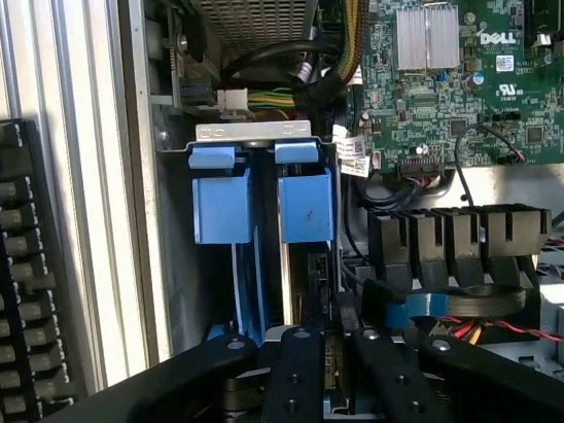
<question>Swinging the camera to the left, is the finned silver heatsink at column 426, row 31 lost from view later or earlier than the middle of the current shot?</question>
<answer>Earlier</answer>
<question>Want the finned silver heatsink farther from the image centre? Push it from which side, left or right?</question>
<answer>Left</answer>
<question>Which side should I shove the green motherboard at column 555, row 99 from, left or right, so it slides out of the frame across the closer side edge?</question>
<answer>Left</answer>
